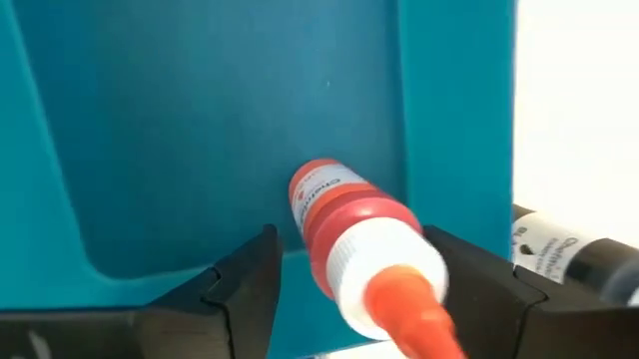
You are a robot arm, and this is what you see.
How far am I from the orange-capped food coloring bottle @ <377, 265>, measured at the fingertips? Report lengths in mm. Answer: 38 mm.
